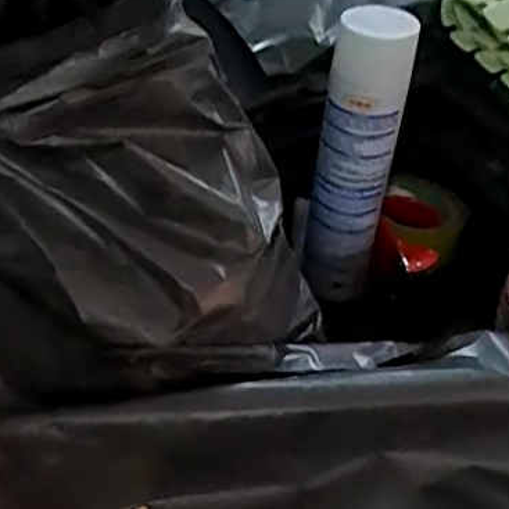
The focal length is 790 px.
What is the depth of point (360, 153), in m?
0.676
